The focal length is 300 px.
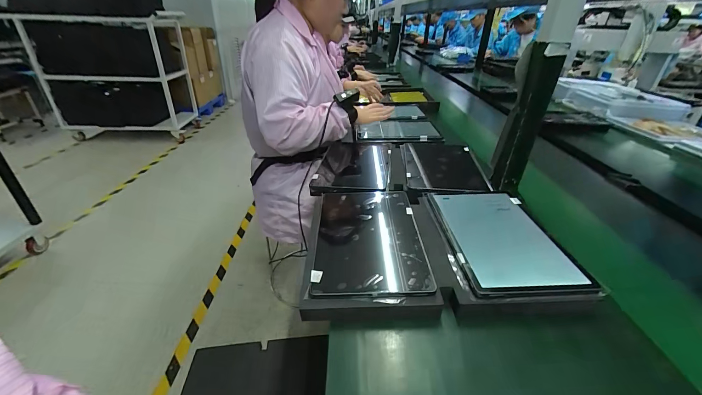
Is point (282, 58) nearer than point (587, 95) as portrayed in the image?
Yes

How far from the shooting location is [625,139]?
3.742ft

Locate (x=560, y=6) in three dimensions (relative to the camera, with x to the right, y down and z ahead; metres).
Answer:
(0.349, -0.318, 0.497)

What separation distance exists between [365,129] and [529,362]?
78.2cm

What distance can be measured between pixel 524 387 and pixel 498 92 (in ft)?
5.582

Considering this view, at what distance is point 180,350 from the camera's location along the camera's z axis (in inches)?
44.38

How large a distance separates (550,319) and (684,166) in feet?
3.647

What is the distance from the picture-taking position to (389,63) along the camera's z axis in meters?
2.588

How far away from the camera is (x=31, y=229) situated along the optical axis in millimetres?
1690

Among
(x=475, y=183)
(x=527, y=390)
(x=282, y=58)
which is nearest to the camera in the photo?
(x=527, y=390)

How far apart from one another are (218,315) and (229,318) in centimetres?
5.6

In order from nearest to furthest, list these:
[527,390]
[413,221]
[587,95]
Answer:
[527,390]
[413,221]
[587,95]

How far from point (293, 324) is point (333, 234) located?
15.83 inches

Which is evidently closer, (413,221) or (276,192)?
(413,221)

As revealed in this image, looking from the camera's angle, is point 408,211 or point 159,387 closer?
point 408,211

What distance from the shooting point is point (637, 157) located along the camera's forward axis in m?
1.089

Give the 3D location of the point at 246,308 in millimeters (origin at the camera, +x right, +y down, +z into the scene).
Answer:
(-455, 487, 1306)

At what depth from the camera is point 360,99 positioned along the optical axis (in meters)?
1.243

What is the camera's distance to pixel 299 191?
3.005ft

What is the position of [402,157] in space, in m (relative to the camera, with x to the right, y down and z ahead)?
(0.137, -0.107, 0.793)

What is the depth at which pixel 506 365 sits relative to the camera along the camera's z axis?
343mm

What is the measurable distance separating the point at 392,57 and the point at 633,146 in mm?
1860

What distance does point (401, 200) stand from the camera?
582 millimetres
